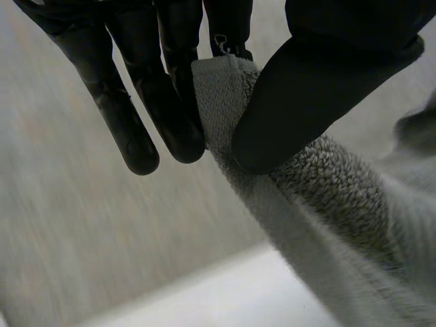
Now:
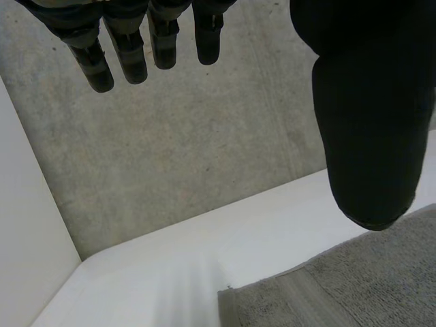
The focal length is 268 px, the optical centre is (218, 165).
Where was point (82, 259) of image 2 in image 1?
out of view
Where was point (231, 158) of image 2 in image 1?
[201, 228]
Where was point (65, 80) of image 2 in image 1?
[10, 150]
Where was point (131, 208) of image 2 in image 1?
[88, 291]
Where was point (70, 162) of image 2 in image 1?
[13, 244]
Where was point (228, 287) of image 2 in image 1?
out of view
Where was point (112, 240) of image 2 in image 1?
out of view
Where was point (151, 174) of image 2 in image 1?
[112, 250]
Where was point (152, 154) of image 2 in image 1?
[113, 229]
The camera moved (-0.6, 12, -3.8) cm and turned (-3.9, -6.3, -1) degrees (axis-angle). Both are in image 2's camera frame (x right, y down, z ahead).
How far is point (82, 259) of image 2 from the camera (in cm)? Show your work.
Match in image 1: out of view, so can't triangulate
Estimated depth ≈ 63.6 cm
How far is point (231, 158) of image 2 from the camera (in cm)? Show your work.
Match in image 1: (201, 228)
Lens distortion: small
Corrected for the turn = (201, 228) rotated by (3.9, 6.3, 1) degrees = (230, 209)
Parallax in y = 209 − 158 = 51 px
Pixels from centre = 209 − 165 = 44 px
Depth = (focal length × move down − pixels from centre × move ahead) ÷ parallax = (268 × 12 − 44 × (-3.8)) ÷ 51 = (3216 − (-167.2)) ÷ 51 = 3383.2 ÷ 51 = 66.3 cm
